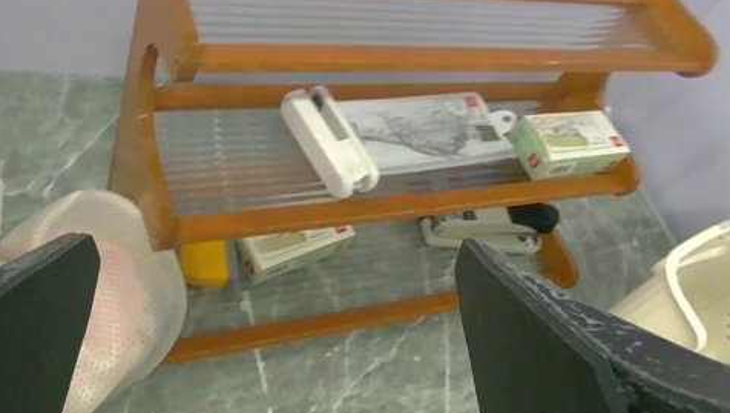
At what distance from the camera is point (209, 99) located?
540 millimetres

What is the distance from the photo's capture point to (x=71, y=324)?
13.1 cm

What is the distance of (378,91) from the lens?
2.066 ft

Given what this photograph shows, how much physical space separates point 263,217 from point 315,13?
0.16 metres

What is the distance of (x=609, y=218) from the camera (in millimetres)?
912

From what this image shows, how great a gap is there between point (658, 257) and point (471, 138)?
400 millimetres

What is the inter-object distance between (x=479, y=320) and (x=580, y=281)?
0.75 meters

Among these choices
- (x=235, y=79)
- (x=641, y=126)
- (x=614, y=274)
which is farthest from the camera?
(x=641, y=126)

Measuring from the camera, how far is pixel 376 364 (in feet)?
2.14

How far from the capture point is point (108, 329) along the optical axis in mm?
443

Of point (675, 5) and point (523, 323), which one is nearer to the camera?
point (523, 323)

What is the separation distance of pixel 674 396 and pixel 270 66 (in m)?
0.36

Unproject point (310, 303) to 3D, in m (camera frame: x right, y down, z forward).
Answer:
(-0.056, 0.095, 0.660)

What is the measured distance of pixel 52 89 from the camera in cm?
67.9

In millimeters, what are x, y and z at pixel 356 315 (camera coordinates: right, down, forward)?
(-10, 106, 659)

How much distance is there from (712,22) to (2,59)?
900 mm

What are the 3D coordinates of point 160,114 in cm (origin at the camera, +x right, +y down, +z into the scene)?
(-16.6, -7.5, 52.1)

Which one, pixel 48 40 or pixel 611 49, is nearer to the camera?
pixel 611 49

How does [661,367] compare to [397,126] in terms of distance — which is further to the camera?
[397,126]

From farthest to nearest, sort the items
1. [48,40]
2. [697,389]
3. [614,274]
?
[614,274]
[48,40]
[697,389]

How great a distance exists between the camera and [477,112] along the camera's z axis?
0.67 m

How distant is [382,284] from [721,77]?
0.56 meters

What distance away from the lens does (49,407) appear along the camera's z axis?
0.397ft
